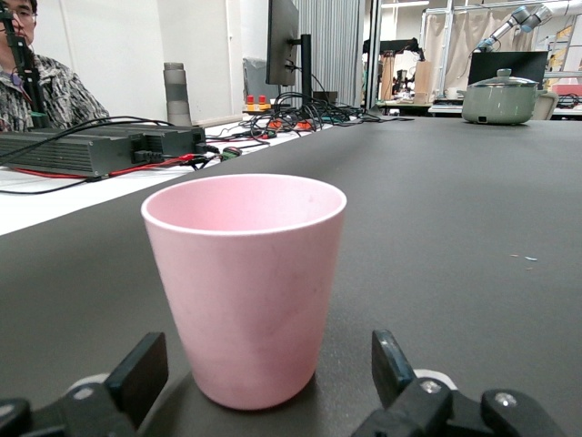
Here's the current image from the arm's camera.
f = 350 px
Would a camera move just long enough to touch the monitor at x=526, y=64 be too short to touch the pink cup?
No

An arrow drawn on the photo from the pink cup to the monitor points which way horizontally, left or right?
Right

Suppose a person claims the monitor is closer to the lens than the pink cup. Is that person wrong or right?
Wrong

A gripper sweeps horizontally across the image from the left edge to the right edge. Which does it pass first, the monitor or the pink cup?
The pink cup

